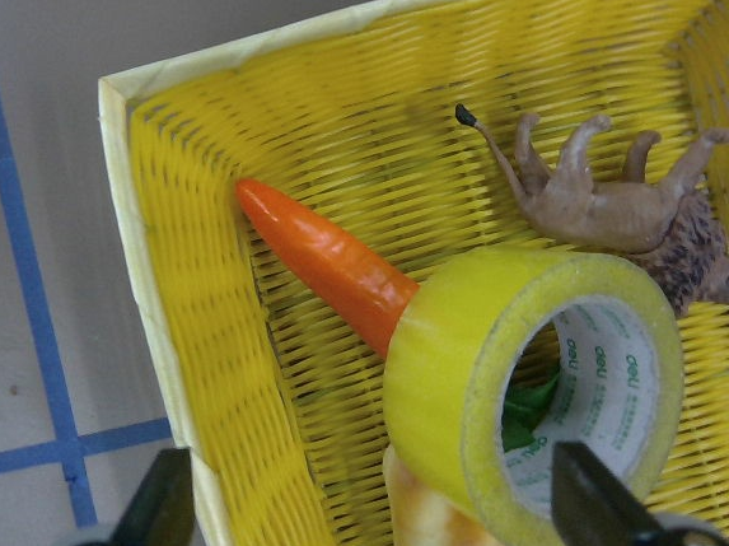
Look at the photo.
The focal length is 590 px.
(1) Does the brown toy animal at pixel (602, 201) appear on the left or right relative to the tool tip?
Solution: Right.
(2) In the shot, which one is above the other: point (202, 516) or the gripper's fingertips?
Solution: The gripper's fingertips.
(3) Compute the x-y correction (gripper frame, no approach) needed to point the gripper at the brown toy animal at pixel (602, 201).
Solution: 10.2 cm right, 6.6 cm up.
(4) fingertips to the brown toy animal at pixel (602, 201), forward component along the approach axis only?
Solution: 9.1 cm.
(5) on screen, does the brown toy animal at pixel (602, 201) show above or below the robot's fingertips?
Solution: Above.
